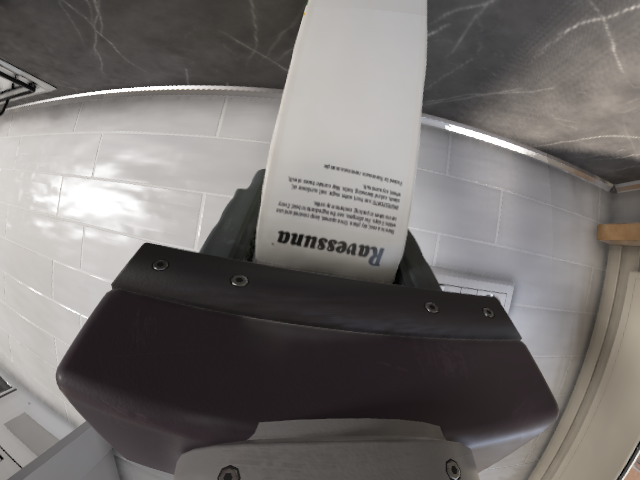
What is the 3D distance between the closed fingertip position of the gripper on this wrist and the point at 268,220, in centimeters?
9.1

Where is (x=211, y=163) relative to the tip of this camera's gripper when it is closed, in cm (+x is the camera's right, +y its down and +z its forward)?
(-13.9, -7.2, 17.3)

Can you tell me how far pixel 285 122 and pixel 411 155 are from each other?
0.046 metres

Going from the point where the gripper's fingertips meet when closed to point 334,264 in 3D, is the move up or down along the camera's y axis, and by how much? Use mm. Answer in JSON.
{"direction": "down", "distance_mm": 35}

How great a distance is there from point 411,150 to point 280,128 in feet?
0.155

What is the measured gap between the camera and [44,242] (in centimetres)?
37.3

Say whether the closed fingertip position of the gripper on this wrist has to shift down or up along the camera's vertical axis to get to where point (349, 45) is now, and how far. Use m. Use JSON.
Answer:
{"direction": "up", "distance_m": 0.047}

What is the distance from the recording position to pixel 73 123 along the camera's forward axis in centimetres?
36.7

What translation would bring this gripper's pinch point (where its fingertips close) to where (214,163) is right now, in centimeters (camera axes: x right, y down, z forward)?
(-13.4, -7.1, 17.3)

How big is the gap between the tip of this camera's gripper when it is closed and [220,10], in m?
0.185

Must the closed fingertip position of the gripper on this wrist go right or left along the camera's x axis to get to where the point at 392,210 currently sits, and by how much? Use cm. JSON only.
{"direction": "right", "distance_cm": 2.7}

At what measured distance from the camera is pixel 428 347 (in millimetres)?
61

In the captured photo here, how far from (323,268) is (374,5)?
0.111 meters

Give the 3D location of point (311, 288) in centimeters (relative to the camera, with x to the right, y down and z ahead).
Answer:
(-0.2, 1.2, 7.2)

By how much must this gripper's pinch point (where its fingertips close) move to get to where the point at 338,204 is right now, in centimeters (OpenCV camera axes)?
(0.7, 1.5, -8.6)

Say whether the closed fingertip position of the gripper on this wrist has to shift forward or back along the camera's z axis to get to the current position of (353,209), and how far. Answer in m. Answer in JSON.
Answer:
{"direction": "back", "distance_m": 0.085}

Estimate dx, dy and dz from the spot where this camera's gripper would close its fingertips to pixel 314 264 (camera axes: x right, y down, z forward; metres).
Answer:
(-0.001, 0.035, -0.085)

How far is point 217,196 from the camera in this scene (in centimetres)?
35.7

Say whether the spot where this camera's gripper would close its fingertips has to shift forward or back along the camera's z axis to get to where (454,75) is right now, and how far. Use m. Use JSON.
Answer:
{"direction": "forward", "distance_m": 0.047}

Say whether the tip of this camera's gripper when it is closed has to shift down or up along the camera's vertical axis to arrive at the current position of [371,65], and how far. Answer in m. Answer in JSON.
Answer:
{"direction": "up", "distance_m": 0.039}
